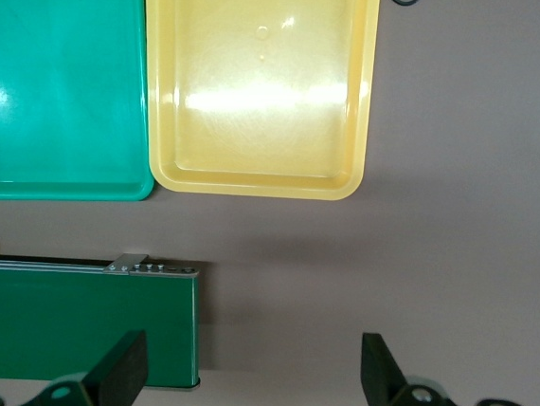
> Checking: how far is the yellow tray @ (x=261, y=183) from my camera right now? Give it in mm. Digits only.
465
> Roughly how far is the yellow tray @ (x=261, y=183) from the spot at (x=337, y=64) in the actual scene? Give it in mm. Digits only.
174
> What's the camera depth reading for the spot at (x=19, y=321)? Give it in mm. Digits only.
461
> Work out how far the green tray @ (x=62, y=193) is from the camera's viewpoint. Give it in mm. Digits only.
476
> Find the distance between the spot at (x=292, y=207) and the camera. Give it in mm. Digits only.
487
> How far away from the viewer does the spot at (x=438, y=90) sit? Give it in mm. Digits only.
450
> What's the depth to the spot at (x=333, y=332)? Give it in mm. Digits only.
518
